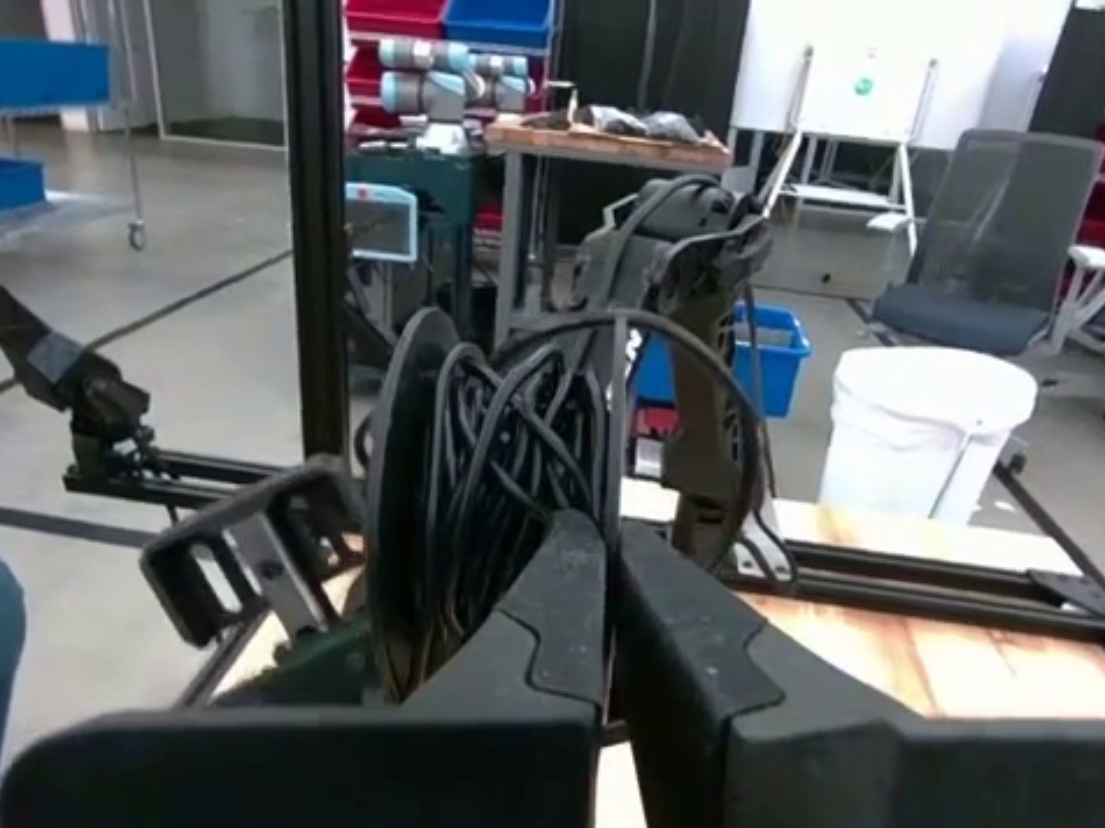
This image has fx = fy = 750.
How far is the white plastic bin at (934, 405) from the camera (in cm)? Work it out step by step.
Physical size ≈ 38.6 cm
Edges: (833, 419), (1006, 442)
Apparent size = √((1006 - 833)² + (442 - 419)²) = 175 px
Distance = focal length · physical size / apparent size = 750 · 38.6 / 175 = 165.4 cm
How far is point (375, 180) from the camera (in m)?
2.36
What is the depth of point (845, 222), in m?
5.14
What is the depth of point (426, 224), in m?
2.45
